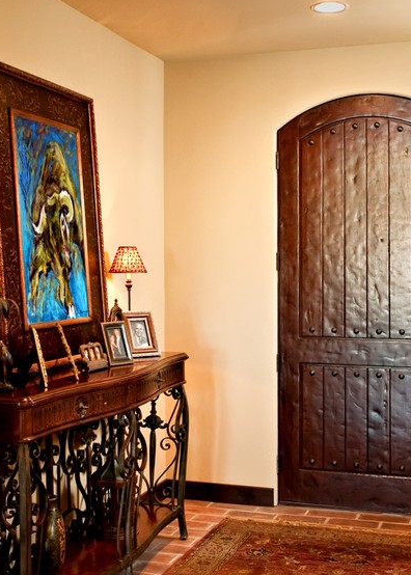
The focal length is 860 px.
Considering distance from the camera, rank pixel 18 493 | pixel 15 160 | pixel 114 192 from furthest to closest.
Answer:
1. pixel 114 192
2. pixel 15 160
3. pixel 18 493

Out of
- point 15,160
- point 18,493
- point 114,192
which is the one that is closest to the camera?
point 18,493

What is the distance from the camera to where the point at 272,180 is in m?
5.41

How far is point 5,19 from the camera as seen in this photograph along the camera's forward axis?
3870 millimetres

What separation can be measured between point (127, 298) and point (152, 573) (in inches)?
64.0

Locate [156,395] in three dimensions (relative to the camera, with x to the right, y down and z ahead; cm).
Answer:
(-24, 53, 425)

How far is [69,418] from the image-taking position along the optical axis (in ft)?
11.3

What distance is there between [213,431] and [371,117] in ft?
7.21

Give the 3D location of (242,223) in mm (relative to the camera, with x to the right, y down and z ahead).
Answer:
(235, -407, 5479)

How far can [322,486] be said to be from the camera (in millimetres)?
5318

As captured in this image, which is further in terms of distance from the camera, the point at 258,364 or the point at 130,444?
the point at 258,364

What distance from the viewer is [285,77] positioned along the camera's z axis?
17.6 feet

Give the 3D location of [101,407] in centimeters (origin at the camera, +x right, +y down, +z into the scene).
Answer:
(-45, 51, 369)

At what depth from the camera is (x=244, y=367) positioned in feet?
18.0

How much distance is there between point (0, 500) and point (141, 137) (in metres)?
2.70

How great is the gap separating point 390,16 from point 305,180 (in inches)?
45.5

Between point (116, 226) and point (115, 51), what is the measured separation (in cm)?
101

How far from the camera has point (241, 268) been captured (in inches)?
216

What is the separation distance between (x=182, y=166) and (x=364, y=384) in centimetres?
182

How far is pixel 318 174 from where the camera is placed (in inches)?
209

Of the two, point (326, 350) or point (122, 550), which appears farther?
point (326, 350)

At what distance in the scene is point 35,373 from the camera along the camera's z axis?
3.75 meters
